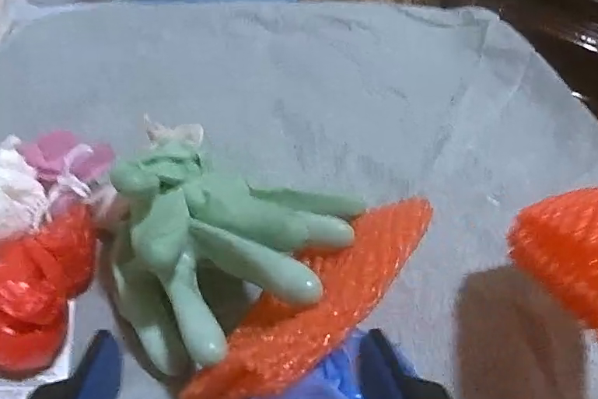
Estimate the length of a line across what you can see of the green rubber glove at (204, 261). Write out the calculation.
Physical size ≈ 9.0 cm
Edge pixels: (155, 364), (244, 180)
Apparent size = √((244 − 155)² + (364 − 180)²) = 204 px
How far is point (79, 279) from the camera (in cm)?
21.6
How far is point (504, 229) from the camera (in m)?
0.261
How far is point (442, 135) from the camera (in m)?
0.332
